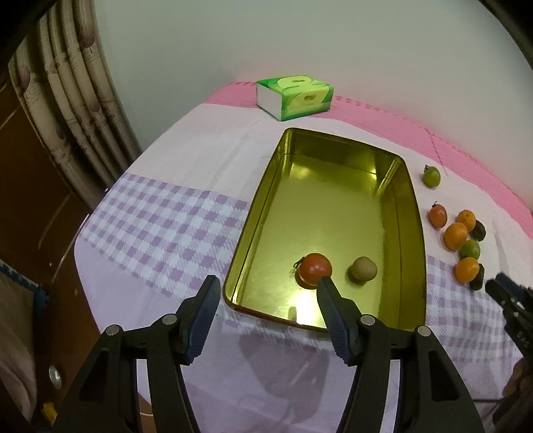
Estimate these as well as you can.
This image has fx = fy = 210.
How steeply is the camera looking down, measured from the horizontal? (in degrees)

56

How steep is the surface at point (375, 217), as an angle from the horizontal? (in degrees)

0

